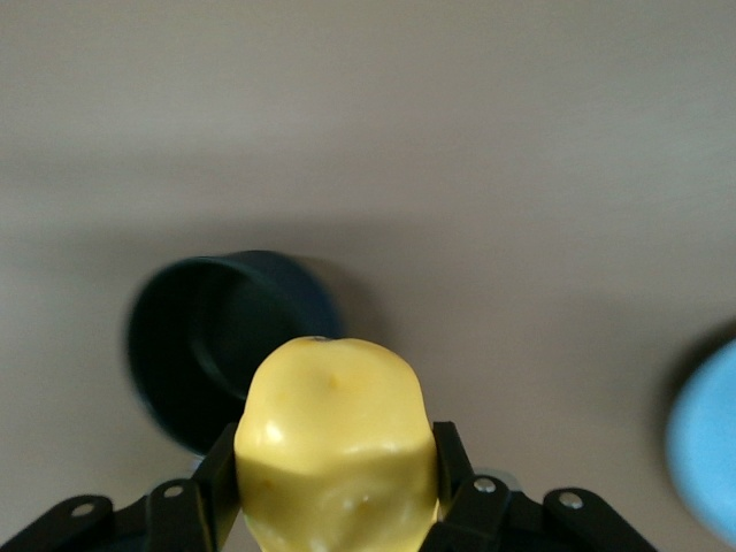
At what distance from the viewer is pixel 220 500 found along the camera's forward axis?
125 millimetres

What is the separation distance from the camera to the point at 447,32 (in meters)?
0.339

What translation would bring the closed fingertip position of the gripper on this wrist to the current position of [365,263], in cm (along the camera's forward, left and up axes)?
(22.6, -0.6, 7.2)

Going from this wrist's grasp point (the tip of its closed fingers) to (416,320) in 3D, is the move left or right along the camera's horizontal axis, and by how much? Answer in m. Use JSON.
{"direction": "right", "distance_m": 0.051}

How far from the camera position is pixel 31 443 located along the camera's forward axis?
21.07 inches

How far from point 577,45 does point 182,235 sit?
1.220 ft

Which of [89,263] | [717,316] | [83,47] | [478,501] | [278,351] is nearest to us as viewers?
[478,501]

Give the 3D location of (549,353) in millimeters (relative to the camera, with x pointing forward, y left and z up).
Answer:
(363, -146, -62)

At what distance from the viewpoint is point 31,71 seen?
1.447 feet

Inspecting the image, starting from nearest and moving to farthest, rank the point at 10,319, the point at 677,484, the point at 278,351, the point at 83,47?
the point at 278,351
the point at 677,484
the point at 83,47
the point at 10,319

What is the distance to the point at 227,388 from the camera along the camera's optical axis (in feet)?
1.393

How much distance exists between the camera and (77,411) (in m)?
0.507

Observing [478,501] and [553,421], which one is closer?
[478,501]

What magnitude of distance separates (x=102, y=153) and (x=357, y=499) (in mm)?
446

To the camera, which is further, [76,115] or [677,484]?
[76,115]

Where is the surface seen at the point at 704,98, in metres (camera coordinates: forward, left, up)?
(0.305, -0.231, 0.124)

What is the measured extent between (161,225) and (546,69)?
0.366 m

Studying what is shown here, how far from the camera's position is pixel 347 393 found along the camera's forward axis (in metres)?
0.139

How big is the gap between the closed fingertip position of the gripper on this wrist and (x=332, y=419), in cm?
3.5

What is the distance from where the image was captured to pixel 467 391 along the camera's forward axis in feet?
1.270

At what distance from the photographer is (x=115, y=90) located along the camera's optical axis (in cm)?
42.1

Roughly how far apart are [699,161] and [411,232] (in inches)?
8.42

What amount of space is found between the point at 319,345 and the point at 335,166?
0.258m

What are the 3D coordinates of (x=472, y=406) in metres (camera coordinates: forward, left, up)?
(0.389, -0.088, -0.113)

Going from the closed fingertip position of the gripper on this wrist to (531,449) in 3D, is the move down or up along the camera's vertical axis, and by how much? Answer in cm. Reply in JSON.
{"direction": "down", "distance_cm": 8.8}

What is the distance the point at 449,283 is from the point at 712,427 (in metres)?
0.223

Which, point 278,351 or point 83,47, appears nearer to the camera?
point 278,351
